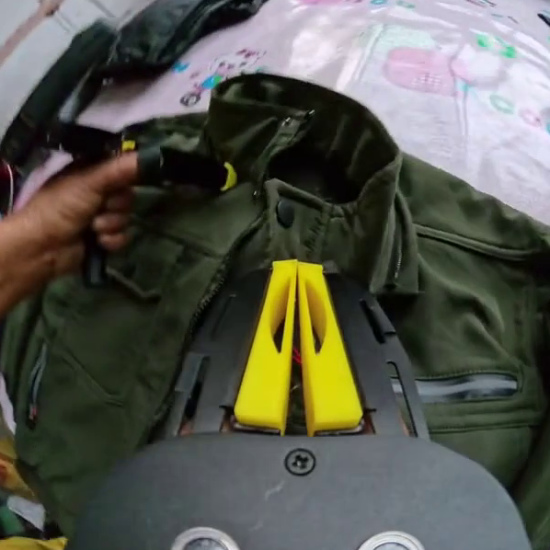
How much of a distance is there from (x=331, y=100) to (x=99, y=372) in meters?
0.333

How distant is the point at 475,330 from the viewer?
14.2 centimetres

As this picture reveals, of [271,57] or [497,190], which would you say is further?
[271,57]

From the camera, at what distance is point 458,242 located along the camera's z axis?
161 millimetres

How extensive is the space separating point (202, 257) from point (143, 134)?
9.41 inches

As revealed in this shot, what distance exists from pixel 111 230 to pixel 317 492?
197mm

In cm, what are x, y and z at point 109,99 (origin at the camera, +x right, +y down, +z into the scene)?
(-38.8, -39.1, 43.5)

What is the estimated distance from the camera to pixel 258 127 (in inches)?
7.78

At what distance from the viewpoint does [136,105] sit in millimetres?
377

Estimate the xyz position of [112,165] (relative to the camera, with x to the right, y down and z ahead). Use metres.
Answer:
(-0.112, -0.072, 0.145)

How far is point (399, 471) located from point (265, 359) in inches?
1.83

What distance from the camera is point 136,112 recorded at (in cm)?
36.7

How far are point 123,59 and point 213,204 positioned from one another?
1.533 feet

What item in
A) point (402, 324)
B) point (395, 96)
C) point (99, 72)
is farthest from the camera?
point (99, 72)

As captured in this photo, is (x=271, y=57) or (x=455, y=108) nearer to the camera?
(x=455, y=108)

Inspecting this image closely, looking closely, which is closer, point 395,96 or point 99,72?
point 395,96

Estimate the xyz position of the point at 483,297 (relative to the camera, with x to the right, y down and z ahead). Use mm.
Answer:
(150, 18, 147)

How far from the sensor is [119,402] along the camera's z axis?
200mm

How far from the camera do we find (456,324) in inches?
5.80

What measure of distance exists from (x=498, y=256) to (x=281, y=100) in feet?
0.725

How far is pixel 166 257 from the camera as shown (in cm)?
22.0

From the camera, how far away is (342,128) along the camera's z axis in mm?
178

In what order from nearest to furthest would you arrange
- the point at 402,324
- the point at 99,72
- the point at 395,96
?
the point at 402,324 < the point at 395,96 < the point at 99,72
